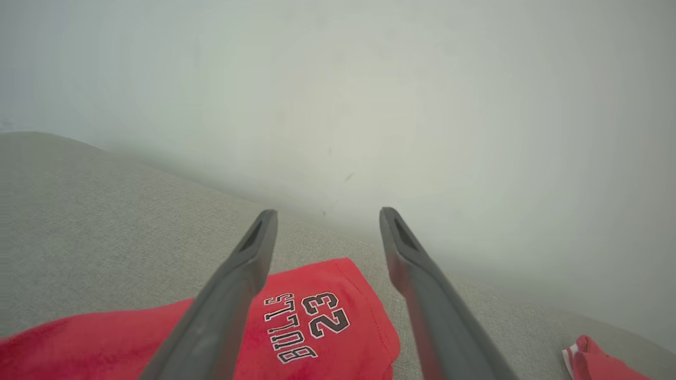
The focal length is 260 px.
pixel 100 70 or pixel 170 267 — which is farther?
pixel 100 70

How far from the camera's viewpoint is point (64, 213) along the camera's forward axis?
28.0cm

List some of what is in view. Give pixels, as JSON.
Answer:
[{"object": "garment", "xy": [328, 327]}]

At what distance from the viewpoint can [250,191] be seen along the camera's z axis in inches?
20.39

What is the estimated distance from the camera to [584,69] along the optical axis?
27.2cm

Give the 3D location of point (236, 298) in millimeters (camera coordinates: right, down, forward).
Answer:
(-28, 24, 69)

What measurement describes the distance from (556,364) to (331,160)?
1.186 feet

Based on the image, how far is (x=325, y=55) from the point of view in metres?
0.35

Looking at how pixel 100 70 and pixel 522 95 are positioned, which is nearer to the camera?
pixel 522 95

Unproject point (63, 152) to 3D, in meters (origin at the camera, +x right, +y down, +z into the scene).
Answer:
(-0.454, -0.093, 0.406)

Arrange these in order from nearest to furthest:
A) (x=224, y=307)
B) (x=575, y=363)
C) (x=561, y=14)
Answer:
(x=224, y=307) < (x=575, y=363) < (x=561, y=14)

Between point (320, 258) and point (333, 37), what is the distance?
281mm

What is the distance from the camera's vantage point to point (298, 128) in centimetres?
41.6

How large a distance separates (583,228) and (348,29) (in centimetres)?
41.7

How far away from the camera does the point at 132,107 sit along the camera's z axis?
506 millimetres

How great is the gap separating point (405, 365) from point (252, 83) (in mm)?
420

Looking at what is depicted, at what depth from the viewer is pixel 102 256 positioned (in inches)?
9.40

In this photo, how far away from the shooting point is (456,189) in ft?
1.27
